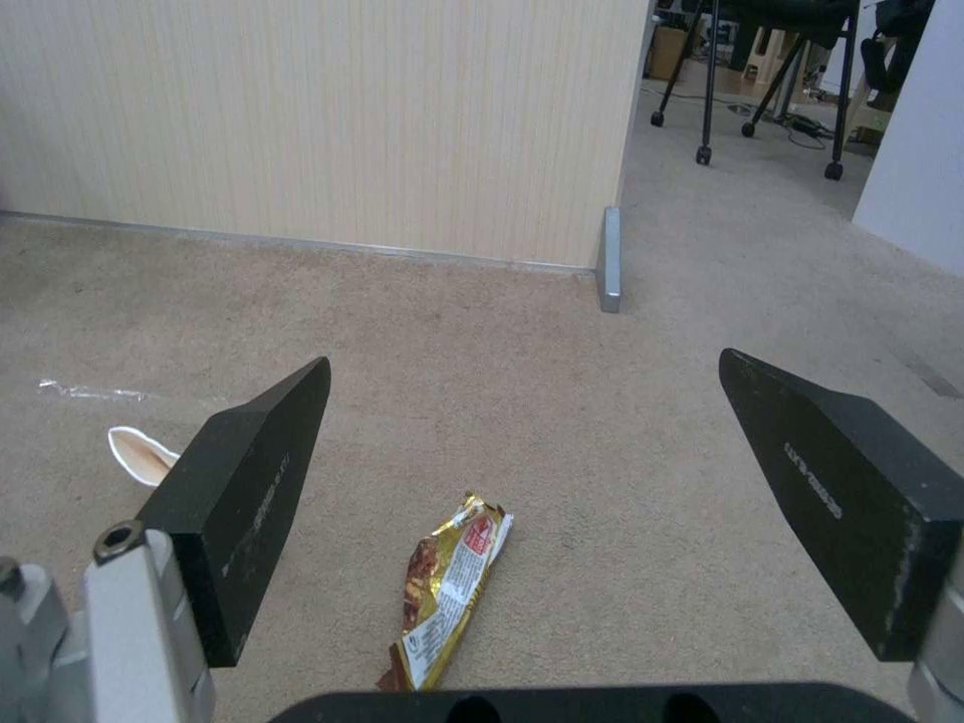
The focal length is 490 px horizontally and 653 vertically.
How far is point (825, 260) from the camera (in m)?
1.250
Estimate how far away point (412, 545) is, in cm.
52.8
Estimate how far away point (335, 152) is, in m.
0.954
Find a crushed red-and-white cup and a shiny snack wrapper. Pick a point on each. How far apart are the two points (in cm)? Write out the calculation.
Crushed red-and-white cup: pixel (141, 456), depth ≈ 46.8 cm
Shiny snack wrapper: pixel (448, 592), depth ≈ 46.7 cm
Offset across the image ≈ 31.1 cm
Depth offset = 46.8 − 46.7 = 0.1 cm
Distance = √(offset across the image² + depth offset²) = √(31.1² + 0.1²) = 31.1 cm
